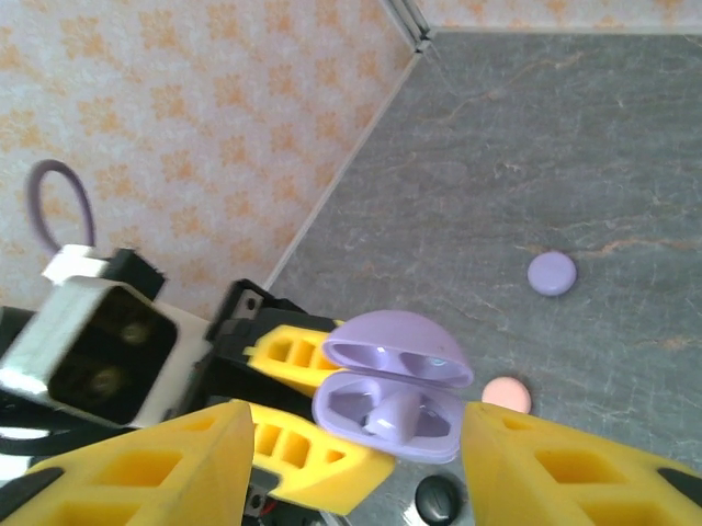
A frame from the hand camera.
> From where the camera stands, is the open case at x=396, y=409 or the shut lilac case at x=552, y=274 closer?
The open case is closer to the camera.
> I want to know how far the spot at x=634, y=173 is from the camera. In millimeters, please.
Around 471 mm.
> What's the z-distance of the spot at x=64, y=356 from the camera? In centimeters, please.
The spot at x=64, y=356 sits about 13.0 cm away.
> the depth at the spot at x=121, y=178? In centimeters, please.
About 62.8 cm from the camera.
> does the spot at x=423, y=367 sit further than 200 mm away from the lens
no
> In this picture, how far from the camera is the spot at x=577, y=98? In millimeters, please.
Roughly 553 mm from the viewpoint.
